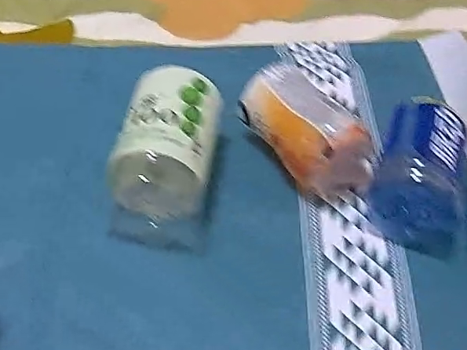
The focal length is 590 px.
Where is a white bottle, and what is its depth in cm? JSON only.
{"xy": [164, 149], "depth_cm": 34.2}
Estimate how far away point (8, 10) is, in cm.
84.1
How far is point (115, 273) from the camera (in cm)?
36.6
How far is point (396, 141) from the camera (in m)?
0.366
